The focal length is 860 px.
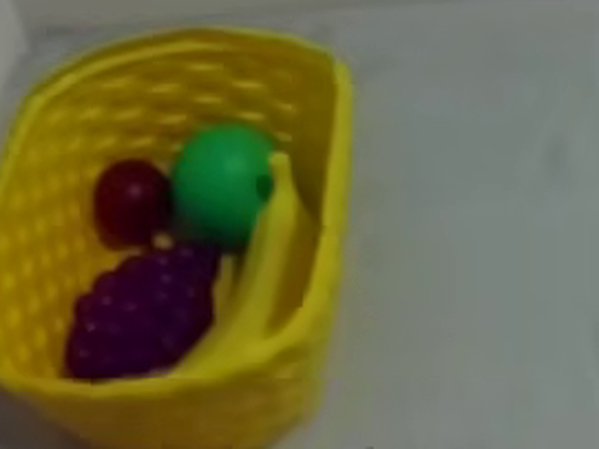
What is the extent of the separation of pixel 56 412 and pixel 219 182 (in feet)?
0.536

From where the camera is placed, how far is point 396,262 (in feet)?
1.614

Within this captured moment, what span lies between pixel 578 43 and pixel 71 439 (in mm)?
428

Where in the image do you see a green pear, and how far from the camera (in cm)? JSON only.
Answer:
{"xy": [224, 182], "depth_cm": 47.2}

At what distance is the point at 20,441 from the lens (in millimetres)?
461

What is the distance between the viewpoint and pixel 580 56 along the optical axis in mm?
569

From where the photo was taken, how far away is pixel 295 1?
660mm

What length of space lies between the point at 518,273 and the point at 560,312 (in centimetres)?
3.5

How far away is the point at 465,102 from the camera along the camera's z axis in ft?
1.843

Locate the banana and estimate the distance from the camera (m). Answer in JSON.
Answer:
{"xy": [270, 255], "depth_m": 0.443}

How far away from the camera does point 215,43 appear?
18.88 inches

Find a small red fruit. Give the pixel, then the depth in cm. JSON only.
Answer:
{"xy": [131, 200], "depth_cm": 49.2}

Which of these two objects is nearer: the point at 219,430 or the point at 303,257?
the point at 219,430

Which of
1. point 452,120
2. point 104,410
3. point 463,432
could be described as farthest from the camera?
point 452,120

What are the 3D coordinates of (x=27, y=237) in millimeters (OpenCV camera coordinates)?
(-147, 7, 447)

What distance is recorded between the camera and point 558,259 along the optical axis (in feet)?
1.542

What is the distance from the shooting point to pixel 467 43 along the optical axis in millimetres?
598

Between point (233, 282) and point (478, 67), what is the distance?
23.7 cm

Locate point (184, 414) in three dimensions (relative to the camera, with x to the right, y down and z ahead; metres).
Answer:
(-0.050, 0.081, 0.361)

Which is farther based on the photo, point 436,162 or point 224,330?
point 436,162
